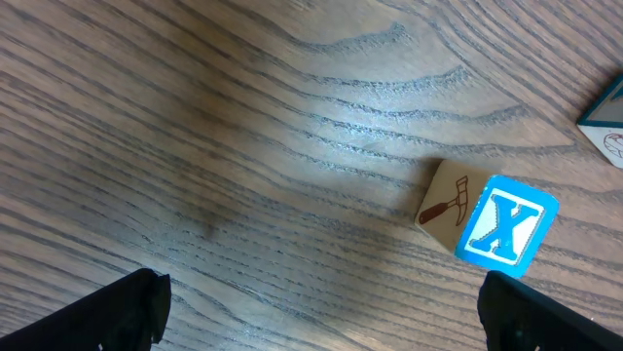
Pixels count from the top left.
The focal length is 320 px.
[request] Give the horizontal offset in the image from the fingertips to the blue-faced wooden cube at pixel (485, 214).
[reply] Roughly 2.3 in right.
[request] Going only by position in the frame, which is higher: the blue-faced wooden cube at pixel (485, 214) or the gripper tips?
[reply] In the frame, the blue-faced wooden cube at pixel (485, 214) appears higher than the gripper tips.
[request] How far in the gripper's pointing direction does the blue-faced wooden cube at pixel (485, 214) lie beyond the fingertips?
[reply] Looks like 0.7 in.
